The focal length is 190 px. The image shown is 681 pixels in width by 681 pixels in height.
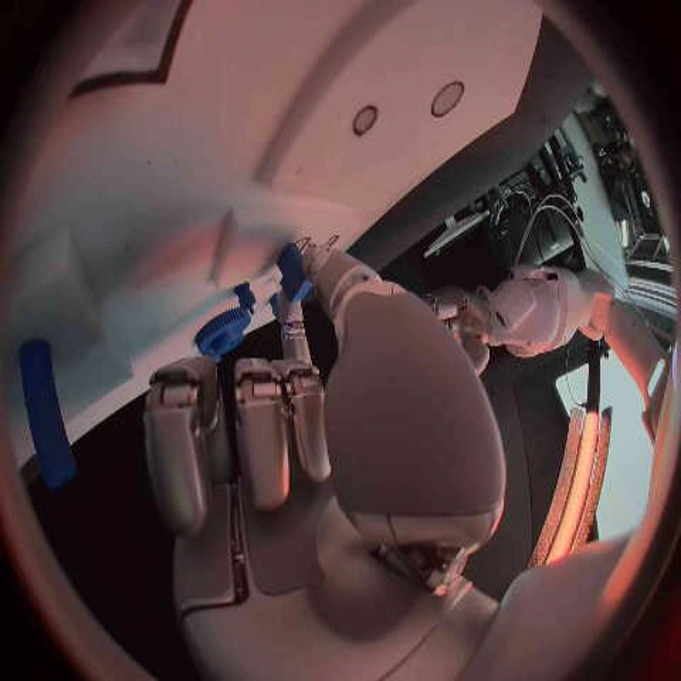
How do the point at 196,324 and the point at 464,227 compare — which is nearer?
the point at 196,324

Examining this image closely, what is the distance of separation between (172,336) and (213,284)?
0.191 feet

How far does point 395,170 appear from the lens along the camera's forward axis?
0.363 ft

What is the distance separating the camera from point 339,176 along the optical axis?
3.46 inches

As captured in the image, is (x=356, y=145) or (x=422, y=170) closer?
(x=356, y=145)

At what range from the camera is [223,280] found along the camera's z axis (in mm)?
103

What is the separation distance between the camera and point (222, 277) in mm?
100

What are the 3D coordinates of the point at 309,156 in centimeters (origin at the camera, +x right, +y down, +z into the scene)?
(-1.1, -6.0, 6.4)

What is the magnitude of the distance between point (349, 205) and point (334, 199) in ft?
0.073

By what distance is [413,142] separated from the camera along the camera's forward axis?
0.287 feet

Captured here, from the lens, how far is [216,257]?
9.0cm

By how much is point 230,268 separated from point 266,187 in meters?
0.046

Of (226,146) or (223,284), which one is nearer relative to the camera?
(226,146)

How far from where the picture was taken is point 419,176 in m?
0.138

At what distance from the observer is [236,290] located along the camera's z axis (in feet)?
0.454

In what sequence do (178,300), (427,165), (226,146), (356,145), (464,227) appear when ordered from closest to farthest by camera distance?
(226,146), (356,145), (178,300), (427,165), (464,227)

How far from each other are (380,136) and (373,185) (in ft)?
0.146

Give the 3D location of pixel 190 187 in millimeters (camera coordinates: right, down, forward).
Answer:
(-51, -43, 47)

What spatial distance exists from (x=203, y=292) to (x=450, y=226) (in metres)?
1.570

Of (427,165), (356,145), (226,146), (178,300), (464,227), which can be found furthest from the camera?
(464,227)

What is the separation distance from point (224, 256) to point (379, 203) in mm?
132

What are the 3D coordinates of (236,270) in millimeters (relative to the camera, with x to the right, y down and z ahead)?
(-61, -34, 104)

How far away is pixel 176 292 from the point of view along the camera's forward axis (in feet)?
0.286
